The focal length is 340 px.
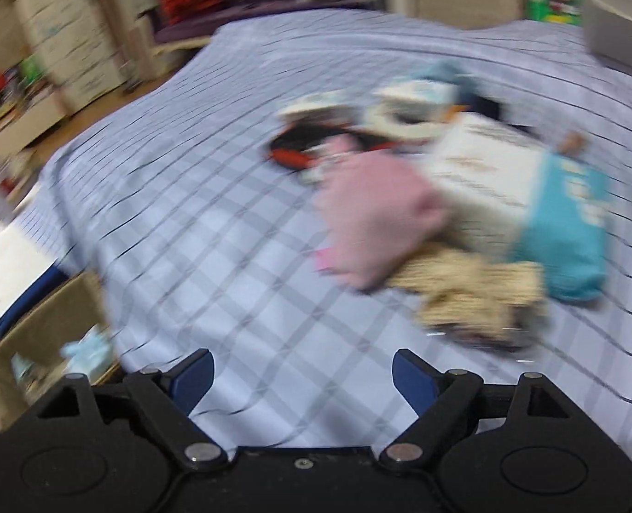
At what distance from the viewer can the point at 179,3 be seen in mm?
1687

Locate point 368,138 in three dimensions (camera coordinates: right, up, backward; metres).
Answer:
(0.049, 0.108, -0.300)

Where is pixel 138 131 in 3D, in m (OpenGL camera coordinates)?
(-0.315, 0.227, -0.528)

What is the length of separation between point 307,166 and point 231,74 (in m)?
0.58

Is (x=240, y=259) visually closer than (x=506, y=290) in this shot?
No

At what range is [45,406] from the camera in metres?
0.06

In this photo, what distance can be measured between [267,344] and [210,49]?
3.094 feet

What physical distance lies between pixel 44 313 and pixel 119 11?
259.3 cm

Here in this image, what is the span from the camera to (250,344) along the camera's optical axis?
24.1cm

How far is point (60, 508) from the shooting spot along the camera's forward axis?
0.100 feet

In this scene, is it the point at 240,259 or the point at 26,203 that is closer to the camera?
the point at 240,259

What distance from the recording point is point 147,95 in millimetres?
716

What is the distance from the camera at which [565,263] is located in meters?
0.18

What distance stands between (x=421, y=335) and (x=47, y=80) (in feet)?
9.84

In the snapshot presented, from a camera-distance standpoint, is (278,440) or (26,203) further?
(26,203)

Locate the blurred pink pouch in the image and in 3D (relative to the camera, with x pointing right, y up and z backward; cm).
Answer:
[377,218], at (3.8, 2.3, -20.7)

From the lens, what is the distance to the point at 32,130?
70.57 inches

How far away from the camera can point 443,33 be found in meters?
0.48
